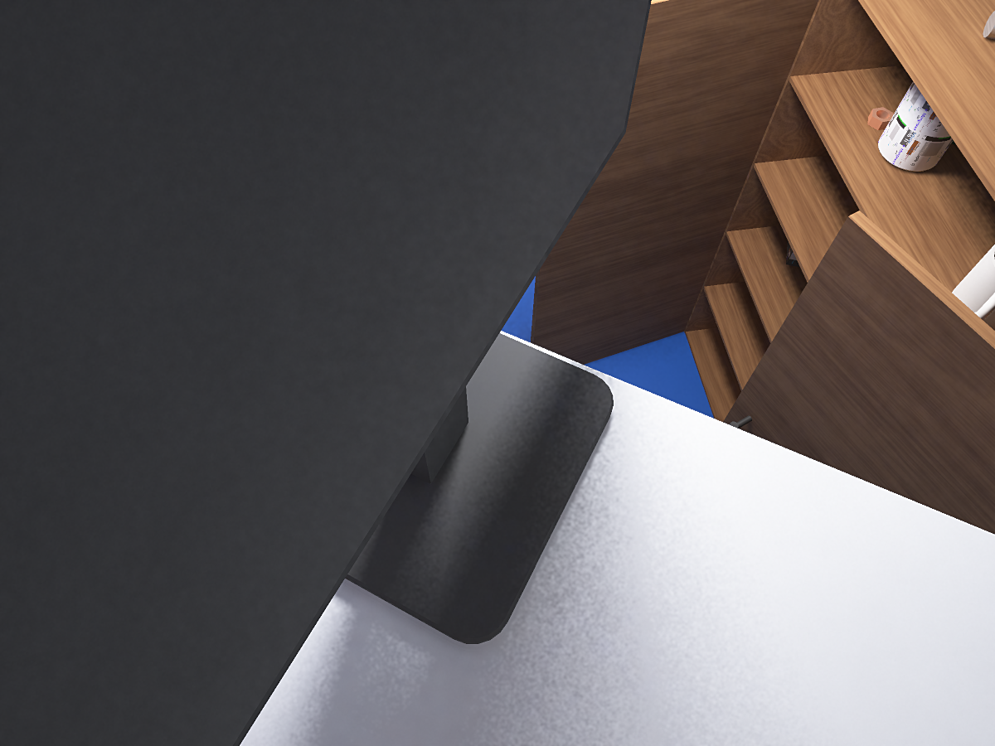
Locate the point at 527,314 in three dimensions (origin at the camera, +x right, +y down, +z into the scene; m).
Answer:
(0.065, -0.126, 1.547)

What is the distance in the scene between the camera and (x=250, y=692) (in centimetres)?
33.0

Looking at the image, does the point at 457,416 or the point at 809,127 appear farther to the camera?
the point at 809,127

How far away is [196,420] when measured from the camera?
0.672ft

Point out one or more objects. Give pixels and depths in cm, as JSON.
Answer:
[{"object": "monitor", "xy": [278, 334], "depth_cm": 22.5}]

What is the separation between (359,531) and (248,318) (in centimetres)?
19.5

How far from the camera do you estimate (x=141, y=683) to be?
237 mm

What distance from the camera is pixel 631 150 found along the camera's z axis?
991 mm

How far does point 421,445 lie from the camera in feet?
1.35

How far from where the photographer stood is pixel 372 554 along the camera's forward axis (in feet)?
1.58

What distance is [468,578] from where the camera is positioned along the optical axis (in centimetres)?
47.2

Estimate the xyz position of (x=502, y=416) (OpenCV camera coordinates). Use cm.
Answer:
(0.3, 3.2, 53.3)

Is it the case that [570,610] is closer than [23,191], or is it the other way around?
[23,191]

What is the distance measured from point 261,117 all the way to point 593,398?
15.57 inches

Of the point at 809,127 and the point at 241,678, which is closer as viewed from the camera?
the point at 241,678

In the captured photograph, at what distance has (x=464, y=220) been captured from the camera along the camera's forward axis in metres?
0.33

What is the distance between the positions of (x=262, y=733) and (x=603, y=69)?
1.484ft

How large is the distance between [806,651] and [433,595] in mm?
242
